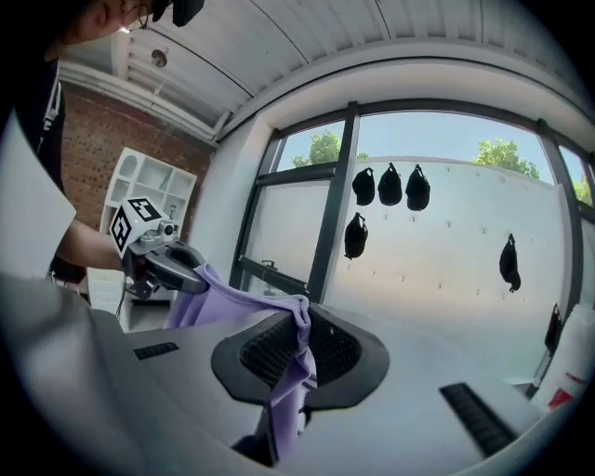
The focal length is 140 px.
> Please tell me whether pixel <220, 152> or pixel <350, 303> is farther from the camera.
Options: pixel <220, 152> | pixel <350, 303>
pixel <220, 152>
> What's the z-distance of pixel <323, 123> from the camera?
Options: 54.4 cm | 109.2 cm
109.2 cm
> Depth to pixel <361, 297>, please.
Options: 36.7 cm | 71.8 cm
71.8 cm
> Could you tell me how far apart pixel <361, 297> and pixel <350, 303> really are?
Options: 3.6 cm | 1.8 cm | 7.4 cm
7.4 cm
